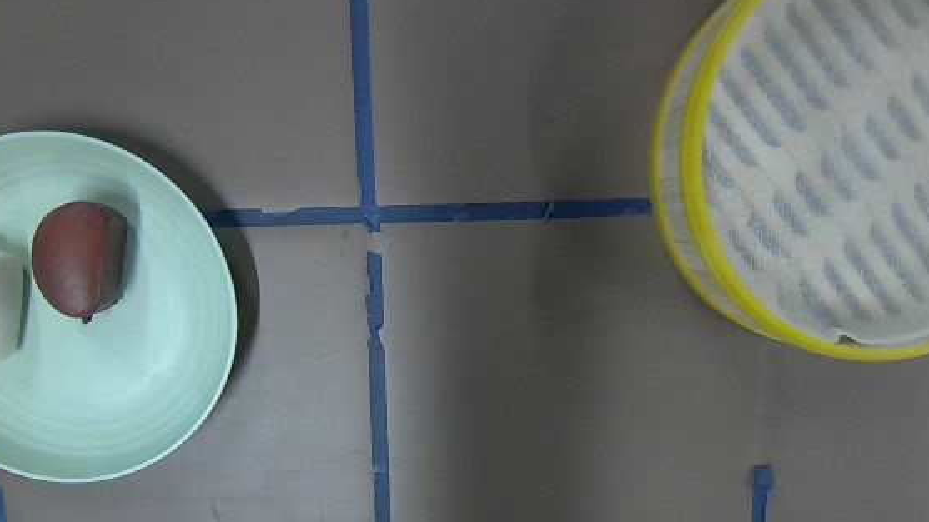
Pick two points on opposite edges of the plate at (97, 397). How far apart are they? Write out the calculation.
Real size ≈ 20.0 cm
Edge pixels: (68, 134), (68, 481)
Size in the image = 481 - 134 = 347 px
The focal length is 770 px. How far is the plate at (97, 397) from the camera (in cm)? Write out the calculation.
Depth = focal length · real size / size in the image = 770 · 20.0 / 347 = 44.4 cm
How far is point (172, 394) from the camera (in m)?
0.47
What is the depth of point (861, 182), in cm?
43.2
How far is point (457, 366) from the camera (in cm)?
47.5
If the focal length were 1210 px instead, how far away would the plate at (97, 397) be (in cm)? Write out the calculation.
Depth = focal length · real size / size in the image = 1210 · 20.0 / 347 = 69.7 cm
